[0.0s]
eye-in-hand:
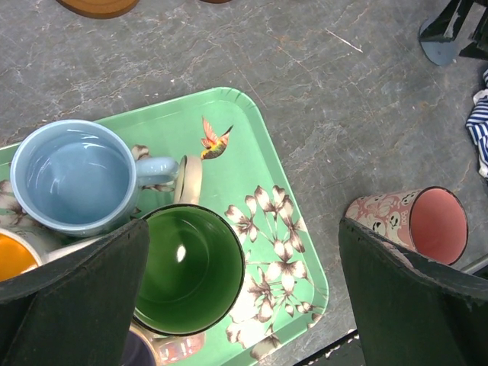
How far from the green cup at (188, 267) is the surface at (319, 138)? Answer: 24.7 centimetres.
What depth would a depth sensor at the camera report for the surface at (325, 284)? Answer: 40.5 centimetres.
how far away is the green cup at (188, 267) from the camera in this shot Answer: 33.1 centimetres.
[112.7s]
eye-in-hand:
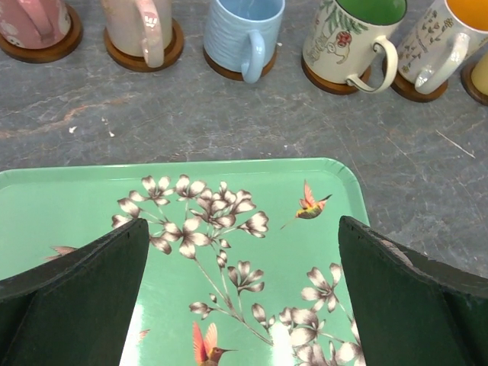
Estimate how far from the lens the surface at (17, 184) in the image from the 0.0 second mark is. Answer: 24.7 centimetres.
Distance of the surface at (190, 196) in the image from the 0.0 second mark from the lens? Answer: 27.9 centimetres.
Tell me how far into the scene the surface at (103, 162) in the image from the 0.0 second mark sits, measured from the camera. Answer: 34.5 centimetres.
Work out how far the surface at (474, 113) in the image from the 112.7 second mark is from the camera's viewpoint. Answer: 52.5 centimetres.
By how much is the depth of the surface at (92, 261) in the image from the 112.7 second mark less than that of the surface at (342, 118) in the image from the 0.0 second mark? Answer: 37.5 centimetres.
